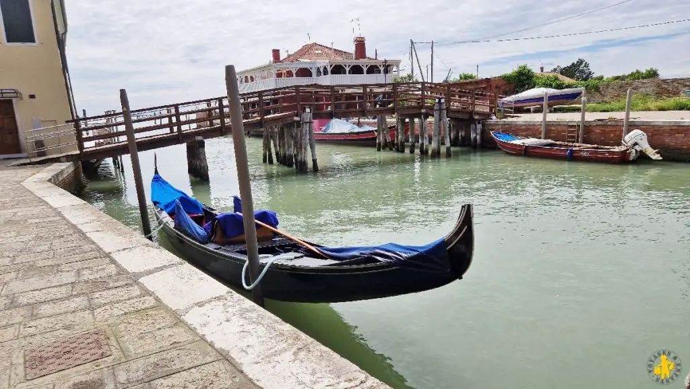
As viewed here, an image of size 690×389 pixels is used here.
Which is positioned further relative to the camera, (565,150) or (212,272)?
(565,150)

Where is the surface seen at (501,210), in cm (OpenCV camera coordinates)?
(303, 30, 880)

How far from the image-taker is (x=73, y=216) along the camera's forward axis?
537cm

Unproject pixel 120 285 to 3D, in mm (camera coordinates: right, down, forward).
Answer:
(-1548, 628, 3146)

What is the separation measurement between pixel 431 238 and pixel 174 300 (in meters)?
4.94

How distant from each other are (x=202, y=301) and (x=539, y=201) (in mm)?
8157

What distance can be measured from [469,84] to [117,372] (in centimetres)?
2736

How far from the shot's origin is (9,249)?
4148 mm

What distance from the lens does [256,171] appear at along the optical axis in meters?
16.3

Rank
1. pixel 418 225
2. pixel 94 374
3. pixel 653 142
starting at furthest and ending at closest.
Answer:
pixel 653 142 → pixel 418 225 → pixel 94 374

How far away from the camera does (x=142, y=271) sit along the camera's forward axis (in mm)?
3395

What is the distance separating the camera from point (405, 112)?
16.5 m

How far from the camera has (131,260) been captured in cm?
365

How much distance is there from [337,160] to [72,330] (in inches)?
649

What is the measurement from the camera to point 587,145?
47.3 feet

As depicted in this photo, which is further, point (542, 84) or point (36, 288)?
point (542, 84)

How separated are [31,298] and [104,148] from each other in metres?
9.87

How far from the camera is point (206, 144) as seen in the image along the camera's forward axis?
1277 inches

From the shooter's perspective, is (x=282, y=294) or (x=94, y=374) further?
(x=282, y=294)

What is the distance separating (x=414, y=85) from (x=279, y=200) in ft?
28.3

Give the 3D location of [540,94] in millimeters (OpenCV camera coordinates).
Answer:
(10126, -5177, 23641)

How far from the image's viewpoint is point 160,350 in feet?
7.44

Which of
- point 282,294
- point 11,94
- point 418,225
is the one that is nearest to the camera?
point 282,294
